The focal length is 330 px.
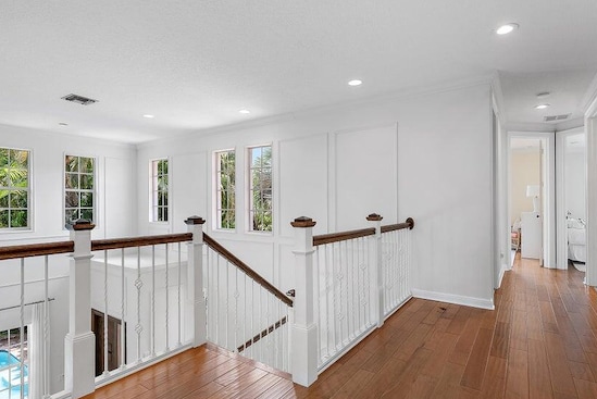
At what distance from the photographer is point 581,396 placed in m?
2.05

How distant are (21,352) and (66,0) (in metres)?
2.34

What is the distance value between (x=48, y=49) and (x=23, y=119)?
3.24 m

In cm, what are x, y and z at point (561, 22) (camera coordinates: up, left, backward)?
(141, -210, -268)

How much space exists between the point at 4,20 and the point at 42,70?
1.07 metres

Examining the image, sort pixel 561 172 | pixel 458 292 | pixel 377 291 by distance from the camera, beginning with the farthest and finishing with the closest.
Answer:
pixel 561 172 > pixel 458 292 > pixel 377 291

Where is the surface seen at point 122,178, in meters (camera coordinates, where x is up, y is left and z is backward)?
(0.48, 4.08, -7.60)

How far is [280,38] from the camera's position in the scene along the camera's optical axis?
2918 millimetres

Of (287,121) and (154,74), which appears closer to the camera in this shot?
(154,74)

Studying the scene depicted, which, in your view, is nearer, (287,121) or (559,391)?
(559,391)

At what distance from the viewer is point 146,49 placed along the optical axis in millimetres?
3110

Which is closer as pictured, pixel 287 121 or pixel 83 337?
pixel 83 337

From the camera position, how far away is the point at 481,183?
380cm

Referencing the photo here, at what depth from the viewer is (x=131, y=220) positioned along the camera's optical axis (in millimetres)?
7728

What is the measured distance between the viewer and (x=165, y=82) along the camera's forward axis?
3959mm

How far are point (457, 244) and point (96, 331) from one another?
6.85m

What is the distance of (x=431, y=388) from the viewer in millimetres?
2151

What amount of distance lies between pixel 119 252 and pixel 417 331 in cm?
680

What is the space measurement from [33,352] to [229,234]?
4111 mm

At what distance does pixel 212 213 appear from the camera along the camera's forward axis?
656 cm

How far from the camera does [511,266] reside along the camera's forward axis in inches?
239

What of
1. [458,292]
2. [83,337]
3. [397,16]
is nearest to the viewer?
[83,337]

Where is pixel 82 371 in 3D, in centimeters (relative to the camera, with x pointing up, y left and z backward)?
(-106, 133, -200)
